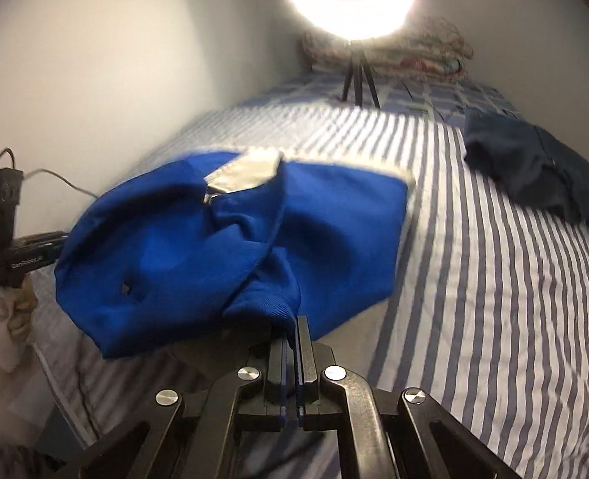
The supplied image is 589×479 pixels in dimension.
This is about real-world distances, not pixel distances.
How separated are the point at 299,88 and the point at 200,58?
0.342 m

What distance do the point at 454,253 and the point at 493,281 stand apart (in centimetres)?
5.1

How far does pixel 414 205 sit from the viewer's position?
289mm

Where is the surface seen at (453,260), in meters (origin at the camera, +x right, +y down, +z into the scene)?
(0.159, 0.020, 0.224)

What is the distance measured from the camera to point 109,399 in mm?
159

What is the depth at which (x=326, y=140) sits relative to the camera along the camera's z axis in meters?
0.430

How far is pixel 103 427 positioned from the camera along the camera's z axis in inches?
5.46

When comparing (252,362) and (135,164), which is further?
(135,164)

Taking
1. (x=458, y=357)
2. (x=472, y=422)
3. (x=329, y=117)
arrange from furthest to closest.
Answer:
(x=329, y=117) > (x=458, y=357) > (x=472, y=422)

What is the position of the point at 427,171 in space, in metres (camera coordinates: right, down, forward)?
(0.195, -0.100, 0.334)

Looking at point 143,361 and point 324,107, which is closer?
point 143,361

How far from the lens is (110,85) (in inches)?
16.07

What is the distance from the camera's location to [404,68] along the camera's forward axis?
82.1cm

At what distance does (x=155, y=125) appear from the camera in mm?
568

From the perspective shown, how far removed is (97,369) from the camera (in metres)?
0.181

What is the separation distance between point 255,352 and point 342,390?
0.122 feet
